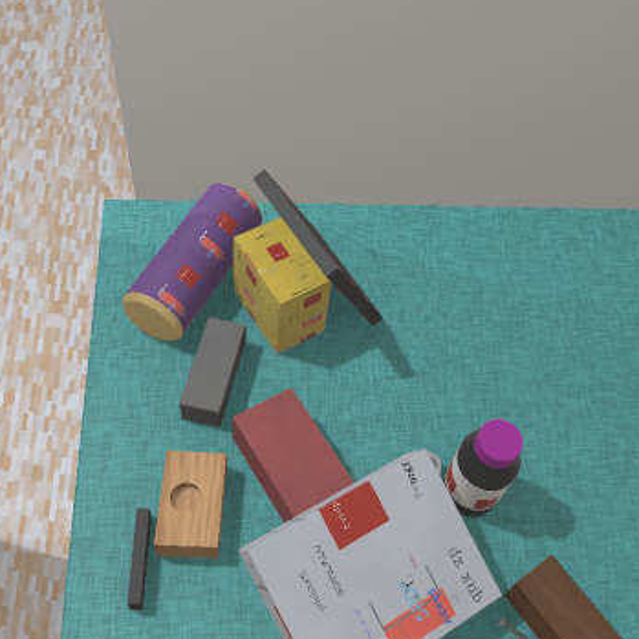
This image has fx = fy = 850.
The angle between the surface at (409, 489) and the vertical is 68 degrees.
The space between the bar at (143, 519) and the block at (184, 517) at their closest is 6 mm.
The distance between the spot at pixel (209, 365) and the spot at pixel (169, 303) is 55 mm.
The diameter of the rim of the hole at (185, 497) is 21 mm.
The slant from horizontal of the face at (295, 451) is 0 degrees.
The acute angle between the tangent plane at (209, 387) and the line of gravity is 90 degrees.
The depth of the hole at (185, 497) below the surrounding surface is 6 mm.
